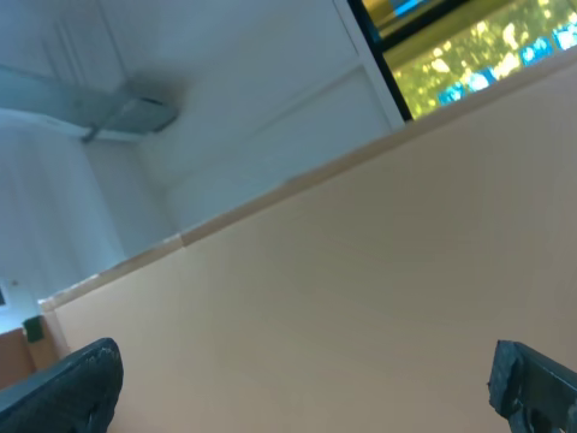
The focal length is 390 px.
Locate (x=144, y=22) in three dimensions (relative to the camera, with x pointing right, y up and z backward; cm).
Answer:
(-91.3, 124.1, -253.0)

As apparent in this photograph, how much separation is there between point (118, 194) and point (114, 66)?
2.754 ft

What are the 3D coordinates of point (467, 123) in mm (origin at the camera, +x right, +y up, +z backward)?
(318, 166, -674)

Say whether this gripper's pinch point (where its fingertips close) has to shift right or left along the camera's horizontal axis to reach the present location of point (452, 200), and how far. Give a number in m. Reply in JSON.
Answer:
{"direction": "right", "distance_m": 0.293}

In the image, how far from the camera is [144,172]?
290.9 centimetres

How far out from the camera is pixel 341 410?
2.632 feet

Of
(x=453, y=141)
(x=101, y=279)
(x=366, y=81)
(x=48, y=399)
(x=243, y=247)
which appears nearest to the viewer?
(x=48, y=399)

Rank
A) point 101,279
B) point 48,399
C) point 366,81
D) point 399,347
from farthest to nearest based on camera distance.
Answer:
point 366,81
point 101,279
point 399,347
point 48,399

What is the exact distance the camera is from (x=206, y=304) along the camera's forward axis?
91.1cm

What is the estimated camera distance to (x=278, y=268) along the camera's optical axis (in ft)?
2.73

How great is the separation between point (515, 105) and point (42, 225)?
9.059ft

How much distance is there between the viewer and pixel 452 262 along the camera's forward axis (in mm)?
700

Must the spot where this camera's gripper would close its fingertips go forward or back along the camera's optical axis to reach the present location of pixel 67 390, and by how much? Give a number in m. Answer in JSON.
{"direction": "back", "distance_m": 0.019}

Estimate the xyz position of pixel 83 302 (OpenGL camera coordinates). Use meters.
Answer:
(-0.539, -0.227, -1.059)

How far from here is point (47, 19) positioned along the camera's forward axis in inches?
97.81

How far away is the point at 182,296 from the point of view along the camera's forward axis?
935 mm

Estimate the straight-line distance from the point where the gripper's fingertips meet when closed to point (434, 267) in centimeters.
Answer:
67.6

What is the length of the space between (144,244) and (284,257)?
6.698 feet

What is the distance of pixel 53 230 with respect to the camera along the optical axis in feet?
8.57

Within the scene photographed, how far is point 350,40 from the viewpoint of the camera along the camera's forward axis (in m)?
2.22

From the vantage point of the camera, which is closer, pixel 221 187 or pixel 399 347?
pixel 399 347

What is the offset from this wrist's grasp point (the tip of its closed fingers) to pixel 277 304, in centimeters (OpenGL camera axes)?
(-2.9, -15.5, -74.7)

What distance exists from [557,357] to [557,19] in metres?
2.12

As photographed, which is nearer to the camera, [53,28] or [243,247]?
[243,247]

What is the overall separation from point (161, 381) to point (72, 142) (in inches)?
84.81

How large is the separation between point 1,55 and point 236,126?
4.309ft
